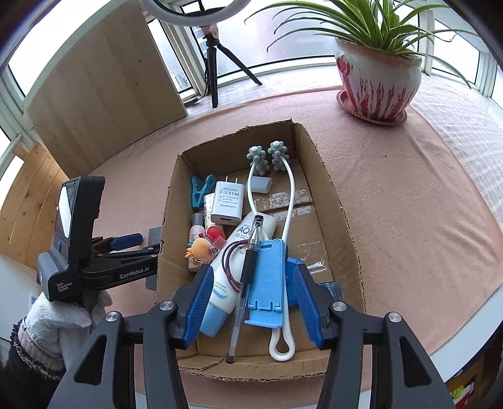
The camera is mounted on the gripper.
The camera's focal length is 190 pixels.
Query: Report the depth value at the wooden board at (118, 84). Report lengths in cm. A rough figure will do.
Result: Around 32 cm
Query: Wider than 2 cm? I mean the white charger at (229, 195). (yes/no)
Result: Yes
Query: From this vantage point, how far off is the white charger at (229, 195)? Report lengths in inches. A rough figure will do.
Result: Around 9 in
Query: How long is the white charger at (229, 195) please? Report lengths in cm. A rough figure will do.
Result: Around 5 cm
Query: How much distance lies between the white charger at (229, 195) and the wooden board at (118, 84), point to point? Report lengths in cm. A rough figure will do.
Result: Around 46 cm
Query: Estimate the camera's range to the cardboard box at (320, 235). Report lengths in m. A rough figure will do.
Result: Around 0.20 m
